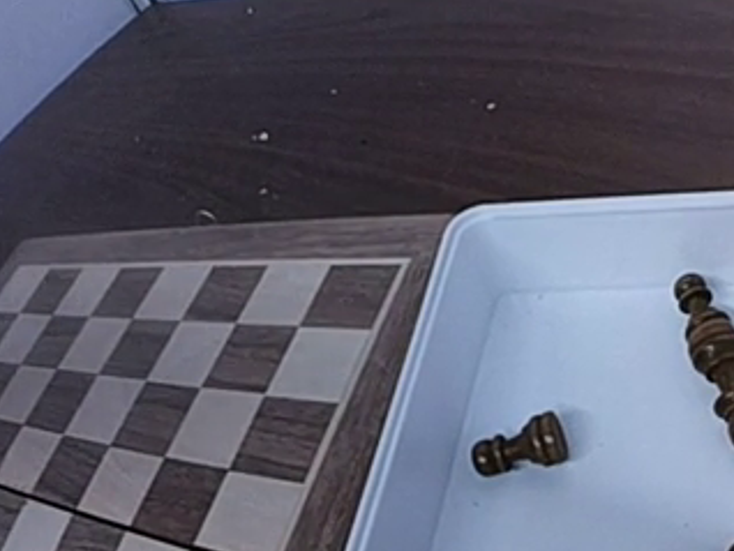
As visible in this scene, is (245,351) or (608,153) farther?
(608,153)

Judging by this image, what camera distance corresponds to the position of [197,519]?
23.9 centimetres

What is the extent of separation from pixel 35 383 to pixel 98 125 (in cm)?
30.2

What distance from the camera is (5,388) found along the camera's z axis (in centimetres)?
33.8

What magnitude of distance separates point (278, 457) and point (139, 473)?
0.191ft

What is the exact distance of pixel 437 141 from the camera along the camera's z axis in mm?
372

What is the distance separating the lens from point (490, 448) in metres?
0.226

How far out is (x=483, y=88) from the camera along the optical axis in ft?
1.277

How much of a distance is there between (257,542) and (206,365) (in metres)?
0.084

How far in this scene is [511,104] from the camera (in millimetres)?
370

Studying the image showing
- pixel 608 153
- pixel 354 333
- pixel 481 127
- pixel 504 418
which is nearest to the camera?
pixel 504 418

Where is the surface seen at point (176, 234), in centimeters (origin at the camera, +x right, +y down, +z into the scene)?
(-9.0, -2.0, 36.4)

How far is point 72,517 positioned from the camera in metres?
0.263

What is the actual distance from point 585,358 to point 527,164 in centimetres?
11.6

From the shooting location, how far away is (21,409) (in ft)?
1.052

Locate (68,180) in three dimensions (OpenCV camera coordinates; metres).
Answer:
(-0.212, -0.068, 0.527)

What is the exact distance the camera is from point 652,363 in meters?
0.232

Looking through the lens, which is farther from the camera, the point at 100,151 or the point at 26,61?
the point at 26,61

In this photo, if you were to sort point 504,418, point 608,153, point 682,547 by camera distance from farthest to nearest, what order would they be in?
point 608,153
point 504,418
point 682,547

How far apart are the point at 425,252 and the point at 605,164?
0.301ft

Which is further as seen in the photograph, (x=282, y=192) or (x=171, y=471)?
(x=282, y=192)

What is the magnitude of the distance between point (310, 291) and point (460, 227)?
65 mm

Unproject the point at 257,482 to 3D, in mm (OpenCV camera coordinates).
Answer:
(-35, 64, 239)
